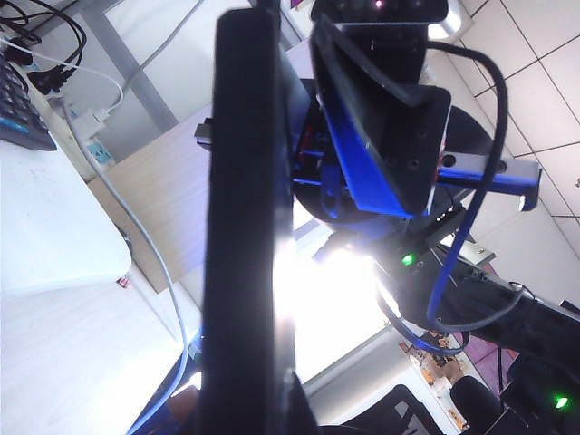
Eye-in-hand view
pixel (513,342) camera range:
33.5 cm
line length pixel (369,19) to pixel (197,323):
58.6 cm
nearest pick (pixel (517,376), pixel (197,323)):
pixel (517,376)
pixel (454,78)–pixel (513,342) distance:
310.8 cm
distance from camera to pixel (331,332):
292.0 cm
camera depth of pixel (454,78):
305.5 cm
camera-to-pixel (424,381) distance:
284.2 cm
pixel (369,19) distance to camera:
21.8 cm
